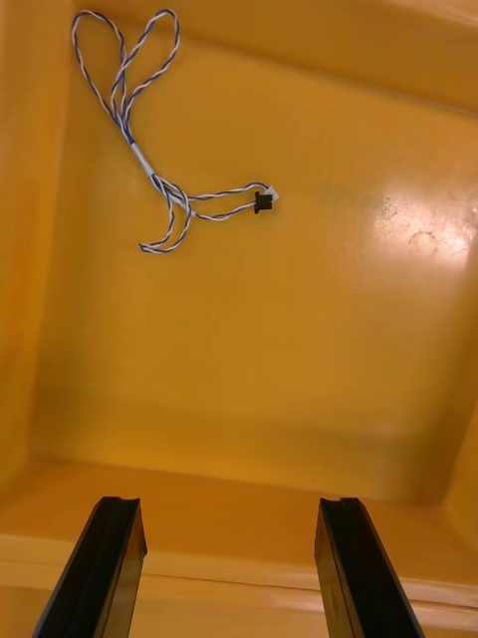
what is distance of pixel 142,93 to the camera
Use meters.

approx. 0.221 m

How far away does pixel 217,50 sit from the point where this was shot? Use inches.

approx. 8.6 in

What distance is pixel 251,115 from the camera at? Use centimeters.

approx. 22.8 cm

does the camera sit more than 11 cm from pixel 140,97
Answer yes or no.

yes

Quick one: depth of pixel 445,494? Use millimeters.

approx. 293 mm

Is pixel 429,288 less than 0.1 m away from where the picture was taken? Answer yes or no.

no

